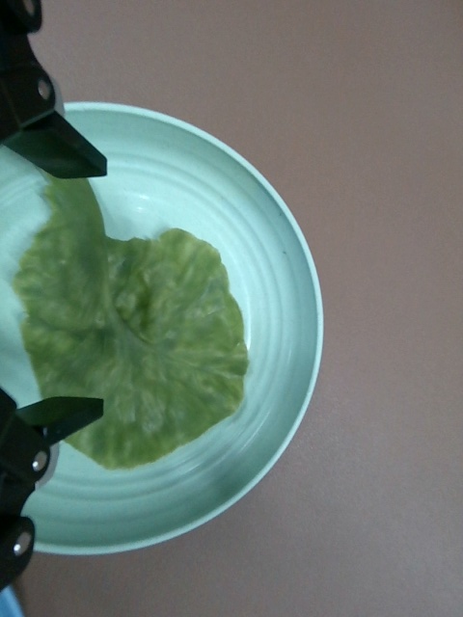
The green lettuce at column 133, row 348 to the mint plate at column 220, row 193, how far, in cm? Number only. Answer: 8.8
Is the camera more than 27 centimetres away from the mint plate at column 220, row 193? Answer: No
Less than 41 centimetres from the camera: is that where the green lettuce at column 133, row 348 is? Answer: Yes
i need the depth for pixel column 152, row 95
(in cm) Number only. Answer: 19.3
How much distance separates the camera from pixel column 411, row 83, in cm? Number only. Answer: 23.7
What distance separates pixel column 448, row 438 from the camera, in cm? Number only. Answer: 25.3
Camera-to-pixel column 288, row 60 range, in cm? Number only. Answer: 21.3
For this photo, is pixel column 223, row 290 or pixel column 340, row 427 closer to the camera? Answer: pixel column 223, row 290
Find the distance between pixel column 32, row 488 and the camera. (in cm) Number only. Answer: 10.5
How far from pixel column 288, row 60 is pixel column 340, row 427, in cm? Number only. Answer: 22.0
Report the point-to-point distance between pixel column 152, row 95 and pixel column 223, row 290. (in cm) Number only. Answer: 10.8
